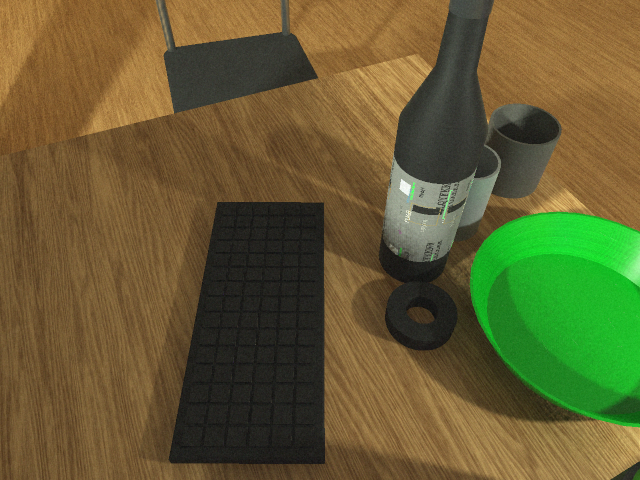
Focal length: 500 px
depth reading for point (425, 186) = 0.440 m
range the keyboard at (257, 341) to point (302, 311) = 0.054 m
line length the mug at (517, 155) to the bottle at (437, 152) = 0.223 m
extra depth of the mug at (517, 155) over the keyboard at (257, 341) = 0.099 m
straight-line distance point (425, 186) to point (280, 373) = 0.214 m
depth of the bottle at (437, 152) = 0.409 m
point (302, 311) depth = 0.507 m
point (487, 64) depth (from camera) = 2.432 m
